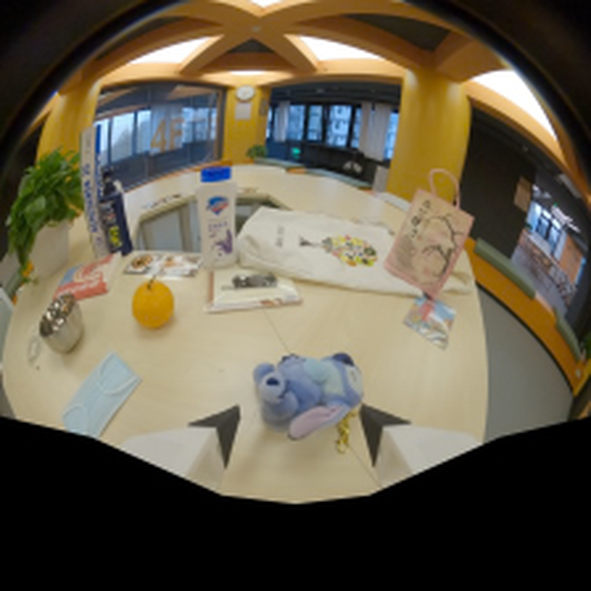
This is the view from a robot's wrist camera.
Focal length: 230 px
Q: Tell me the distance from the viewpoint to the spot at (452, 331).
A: roughly 14.9 inches
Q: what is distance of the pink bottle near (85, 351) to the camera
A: This image doesn't seem to have a pink bottle in it.
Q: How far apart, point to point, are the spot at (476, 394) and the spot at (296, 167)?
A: roughly 156.4 inches
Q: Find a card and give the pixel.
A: (431, 317)
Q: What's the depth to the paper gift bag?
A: roughly 17.2 inches
